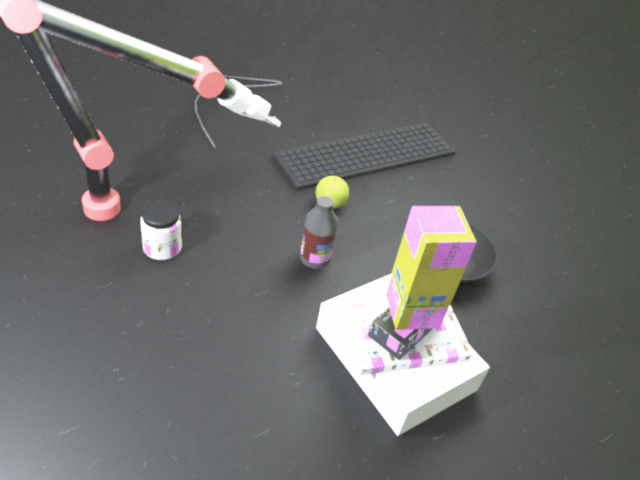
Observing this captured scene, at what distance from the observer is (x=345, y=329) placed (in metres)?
1.051

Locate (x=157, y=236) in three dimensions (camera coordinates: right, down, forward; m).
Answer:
(-0.293, -0.006, 1.151)

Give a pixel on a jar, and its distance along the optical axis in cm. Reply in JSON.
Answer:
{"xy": [161, 230], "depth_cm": 114.6}

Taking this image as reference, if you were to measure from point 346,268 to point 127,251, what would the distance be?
0.419m

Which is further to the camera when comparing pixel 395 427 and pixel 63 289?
pixel 63 289

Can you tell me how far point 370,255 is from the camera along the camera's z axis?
1.283 metres

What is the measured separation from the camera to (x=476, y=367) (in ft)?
3.382

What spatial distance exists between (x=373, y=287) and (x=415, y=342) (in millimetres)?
150

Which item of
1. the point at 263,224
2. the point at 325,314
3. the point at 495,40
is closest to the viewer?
the point at 325,314

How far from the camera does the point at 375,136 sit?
5.107 feet

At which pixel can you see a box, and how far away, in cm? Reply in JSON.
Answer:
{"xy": [429, 266], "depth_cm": 89.4}

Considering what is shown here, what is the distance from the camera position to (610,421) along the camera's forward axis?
107.4cm

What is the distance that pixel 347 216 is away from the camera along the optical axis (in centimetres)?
135.8

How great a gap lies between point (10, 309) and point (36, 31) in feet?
1.500

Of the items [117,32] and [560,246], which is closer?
[117,32]

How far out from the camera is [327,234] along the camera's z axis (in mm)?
1176

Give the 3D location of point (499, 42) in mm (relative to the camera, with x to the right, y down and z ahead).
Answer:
(580, -639, 2062)

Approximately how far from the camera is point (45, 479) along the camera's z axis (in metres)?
0.883

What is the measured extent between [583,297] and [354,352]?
0.542 meters
